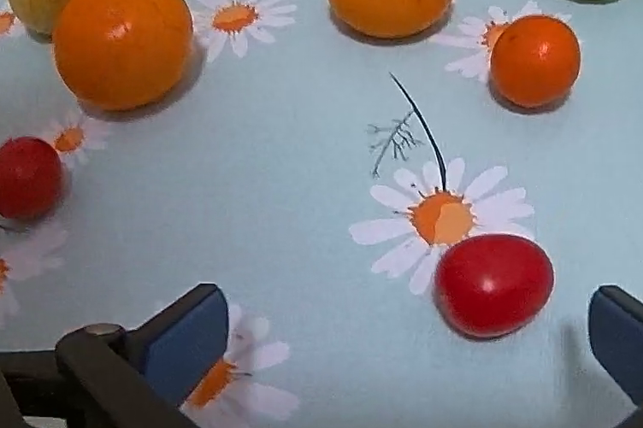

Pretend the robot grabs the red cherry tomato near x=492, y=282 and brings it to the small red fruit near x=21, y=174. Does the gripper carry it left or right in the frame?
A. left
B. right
A. left
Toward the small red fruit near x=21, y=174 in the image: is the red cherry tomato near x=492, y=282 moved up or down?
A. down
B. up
B. up
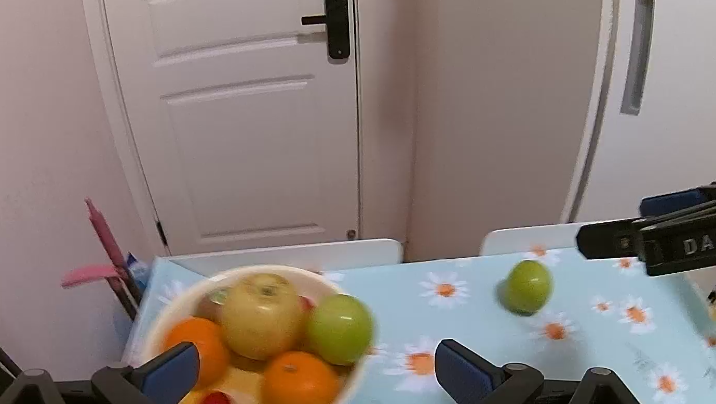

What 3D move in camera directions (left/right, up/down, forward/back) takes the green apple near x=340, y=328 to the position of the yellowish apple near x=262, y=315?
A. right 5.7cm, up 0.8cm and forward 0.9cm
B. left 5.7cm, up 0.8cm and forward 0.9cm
B. left 5.7cm, up 0.8cm and forward 0.9cm
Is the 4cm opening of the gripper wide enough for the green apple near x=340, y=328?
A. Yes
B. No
B. No
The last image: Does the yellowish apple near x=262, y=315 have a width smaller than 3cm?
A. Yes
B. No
B. No
